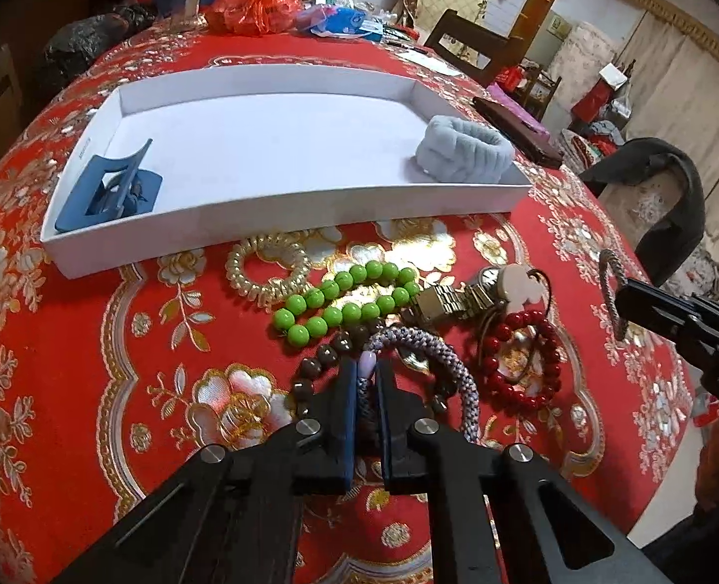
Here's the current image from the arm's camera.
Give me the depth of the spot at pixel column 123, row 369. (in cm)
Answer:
Estimated at 10.2cm.
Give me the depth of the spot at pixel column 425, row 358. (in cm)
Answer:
Estimated at 14.3cm.
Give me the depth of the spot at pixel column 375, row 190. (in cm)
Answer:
Estimated at 15.6cm.
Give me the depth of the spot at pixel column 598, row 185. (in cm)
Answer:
Estimated at 98.4cm.
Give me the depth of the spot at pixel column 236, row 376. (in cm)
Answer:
Estimated at 11.8cm.
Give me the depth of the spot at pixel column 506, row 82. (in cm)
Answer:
Estimated at 237.4cm.
